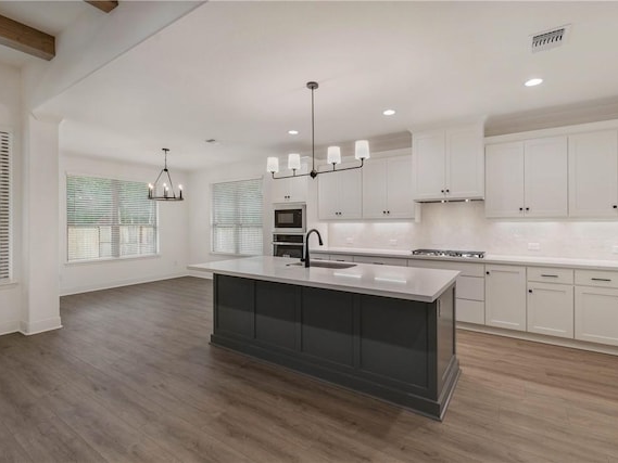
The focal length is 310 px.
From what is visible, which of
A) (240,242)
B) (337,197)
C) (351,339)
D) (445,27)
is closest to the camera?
(445,27)

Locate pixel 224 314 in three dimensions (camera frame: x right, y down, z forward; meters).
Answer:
(-0.91, 0.91, 3.44)

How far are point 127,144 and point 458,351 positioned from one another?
5769mm

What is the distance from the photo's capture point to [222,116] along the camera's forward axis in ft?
12.9

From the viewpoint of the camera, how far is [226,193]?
24.3 ft

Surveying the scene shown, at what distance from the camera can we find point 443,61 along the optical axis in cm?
254

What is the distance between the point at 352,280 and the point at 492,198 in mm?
2659

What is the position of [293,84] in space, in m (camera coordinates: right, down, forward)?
(-0.14, -1.40, 2.99)

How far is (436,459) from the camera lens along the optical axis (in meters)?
1.77

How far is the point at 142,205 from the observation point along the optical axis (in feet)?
24.2

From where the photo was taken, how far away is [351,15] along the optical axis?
6.63 feet

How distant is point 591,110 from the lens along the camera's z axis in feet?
11.5

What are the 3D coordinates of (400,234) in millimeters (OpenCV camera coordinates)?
(1440, 52, 4891)

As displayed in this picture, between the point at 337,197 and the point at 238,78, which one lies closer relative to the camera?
the point at 238,78

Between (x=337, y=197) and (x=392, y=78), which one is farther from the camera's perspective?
(x=337, y=197)

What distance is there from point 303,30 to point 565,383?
3476mm

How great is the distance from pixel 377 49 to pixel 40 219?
4.36 m

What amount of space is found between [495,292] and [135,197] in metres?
7.23

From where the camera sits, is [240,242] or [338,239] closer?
[338,239]

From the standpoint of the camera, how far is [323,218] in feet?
17.6

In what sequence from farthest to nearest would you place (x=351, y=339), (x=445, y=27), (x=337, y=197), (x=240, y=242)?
(x=240, y=242) → (x=337, y=197) → (x=351, y=339) → (x=445, y=27)

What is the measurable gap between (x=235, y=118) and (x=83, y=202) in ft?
14.2

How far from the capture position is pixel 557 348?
3.28 metres
